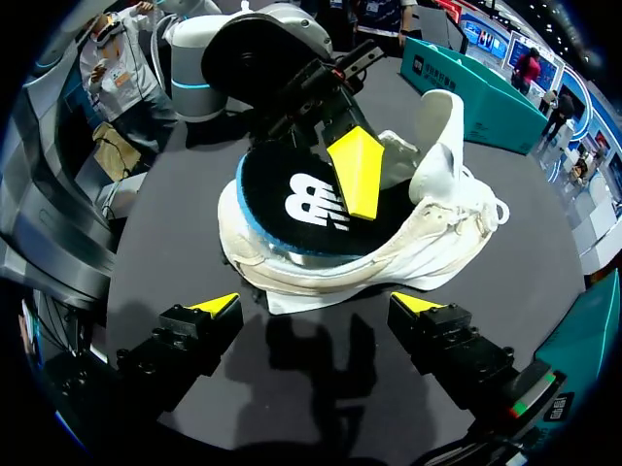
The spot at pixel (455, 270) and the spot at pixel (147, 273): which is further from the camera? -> The spot at pixel (147, 273).
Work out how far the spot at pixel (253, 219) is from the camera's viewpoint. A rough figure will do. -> About 73 mm.
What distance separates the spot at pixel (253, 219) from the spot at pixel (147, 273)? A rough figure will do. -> About 239 mm.
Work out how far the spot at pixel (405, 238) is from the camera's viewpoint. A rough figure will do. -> About 105 mm.
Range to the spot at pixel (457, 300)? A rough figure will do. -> About 174 mm.
